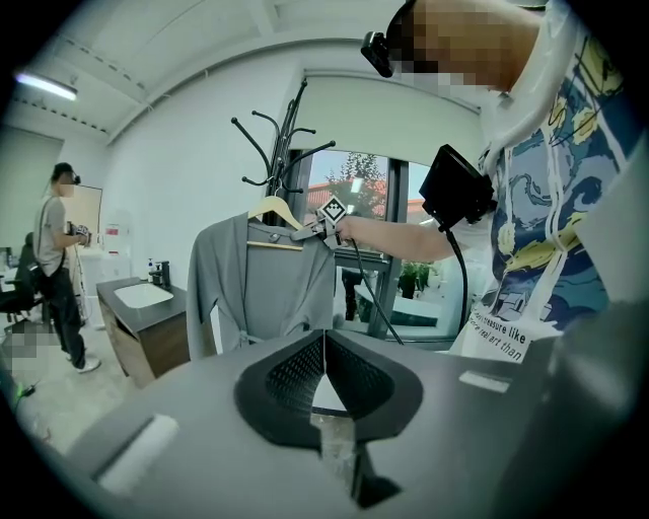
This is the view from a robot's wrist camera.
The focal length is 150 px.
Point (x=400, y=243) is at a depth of 18 inches.
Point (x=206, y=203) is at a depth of 31 inches.
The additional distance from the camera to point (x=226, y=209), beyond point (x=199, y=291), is 14 inches.
